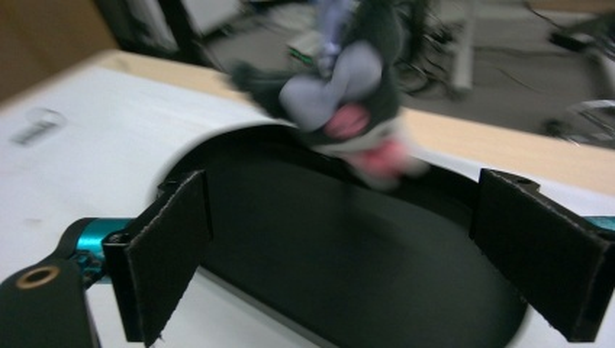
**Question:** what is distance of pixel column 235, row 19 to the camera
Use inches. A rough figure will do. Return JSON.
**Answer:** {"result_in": 100}

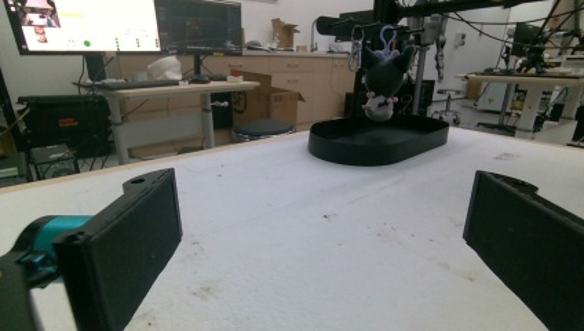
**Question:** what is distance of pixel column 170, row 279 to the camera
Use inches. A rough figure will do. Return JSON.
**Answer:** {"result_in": 8}

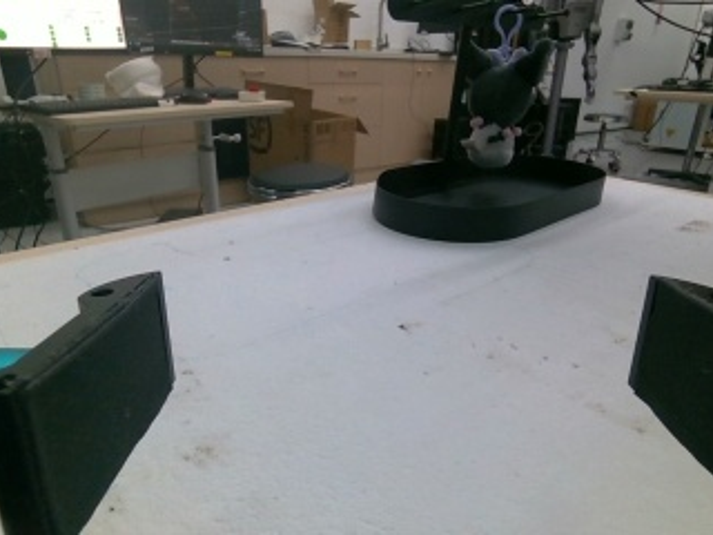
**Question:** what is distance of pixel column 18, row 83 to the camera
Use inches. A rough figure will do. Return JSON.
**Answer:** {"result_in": 57}

